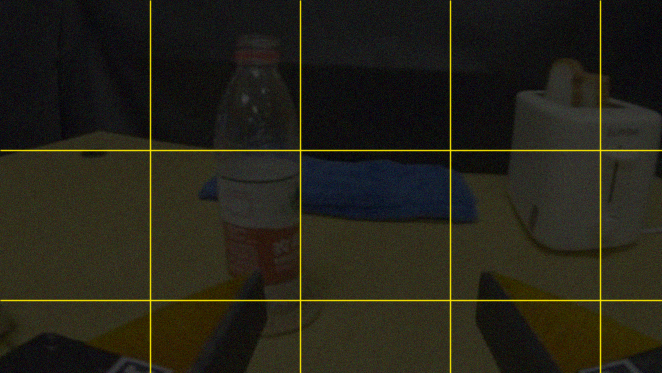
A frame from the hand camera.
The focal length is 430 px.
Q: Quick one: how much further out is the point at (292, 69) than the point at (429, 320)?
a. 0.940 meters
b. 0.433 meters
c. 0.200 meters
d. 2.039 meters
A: b
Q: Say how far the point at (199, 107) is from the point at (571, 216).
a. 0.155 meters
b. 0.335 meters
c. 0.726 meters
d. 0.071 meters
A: c
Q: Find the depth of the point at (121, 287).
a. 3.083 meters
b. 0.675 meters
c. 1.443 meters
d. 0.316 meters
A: d
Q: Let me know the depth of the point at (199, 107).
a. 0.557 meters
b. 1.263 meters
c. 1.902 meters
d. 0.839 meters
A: d
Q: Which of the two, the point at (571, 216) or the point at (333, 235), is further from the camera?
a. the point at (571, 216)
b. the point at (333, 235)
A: b
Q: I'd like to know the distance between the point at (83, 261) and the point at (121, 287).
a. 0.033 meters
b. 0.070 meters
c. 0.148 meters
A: b
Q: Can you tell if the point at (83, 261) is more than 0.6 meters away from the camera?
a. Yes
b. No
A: b
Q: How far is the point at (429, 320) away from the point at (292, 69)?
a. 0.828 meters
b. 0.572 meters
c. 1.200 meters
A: b
